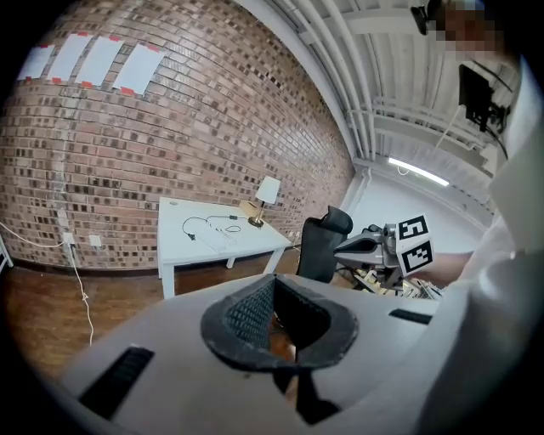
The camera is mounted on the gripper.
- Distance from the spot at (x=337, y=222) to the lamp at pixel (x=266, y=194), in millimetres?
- approx. 532mm
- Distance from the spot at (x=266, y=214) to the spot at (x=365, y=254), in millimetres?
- approx. 1349mm
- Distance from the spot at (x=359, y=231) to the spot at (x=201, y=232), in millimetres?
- approx. 3703mm
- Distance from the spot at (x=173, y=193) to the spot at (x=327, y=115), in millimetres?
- approx. 2032mm
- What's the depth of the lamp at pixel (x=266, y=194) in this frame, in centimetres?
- approx. 89.4cm
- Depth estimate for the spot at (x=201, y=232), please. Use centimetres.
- approx. 58.9cm
